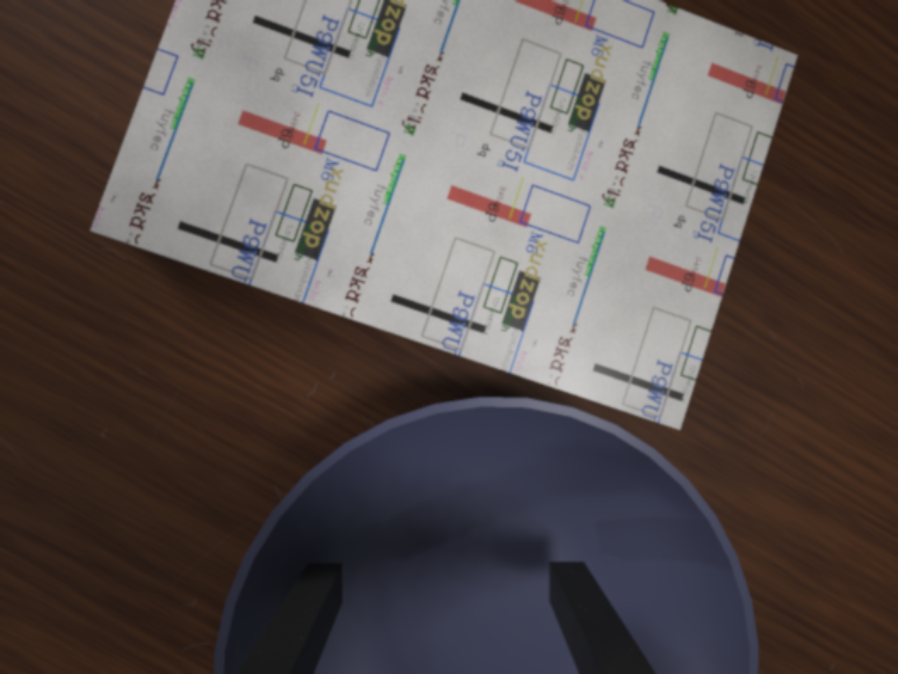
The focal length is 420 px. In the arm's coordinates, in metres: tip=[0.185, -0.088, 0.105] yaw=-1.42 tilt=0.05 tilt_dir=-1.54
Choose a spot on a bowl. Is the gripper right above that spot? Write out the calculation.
Bowl: at (484, 541)
Spot straight below the gripper: (443, 559)
Offset right in the picture ≈ 0.016 m
Offset up in the picture ≈ 0.007 m
Picture right, in the arm's axes = (cos(yaw), sin(yaw)) = (cos(-1.42), sin(-1.42)) = (0.150, -0.989)
Picture up, in the arm's axes = (-sin(yaw), cos(yaw)) = (0.989, 0.150)
Move = offset right × picture right + offset up × picture up = 0.016 × (0.150, -0.989) + 0.007 × (0.989, 0.150) = (0.009, -0.015) m
New position = tip + move = (0.185, -0.088) + (0.009, -0.015) = (0.194, -0.103) m
Distance to move = √(0.009² + (-0.015)²) = 0.017 m
Lined up (within 0.02 m)? 0.017 < 0.02, so yes
